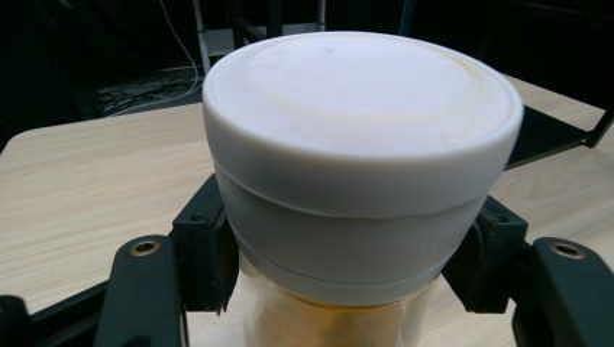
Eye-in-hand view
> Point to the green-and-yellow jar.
I can't see the green-and-yellow jar here.
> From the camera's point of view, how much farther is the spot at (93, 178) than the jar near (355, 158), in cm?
approximately 26.4 cm
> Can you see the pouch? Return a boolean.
false
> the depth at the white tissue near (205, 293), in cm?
The camera can't see the white tissue from here.
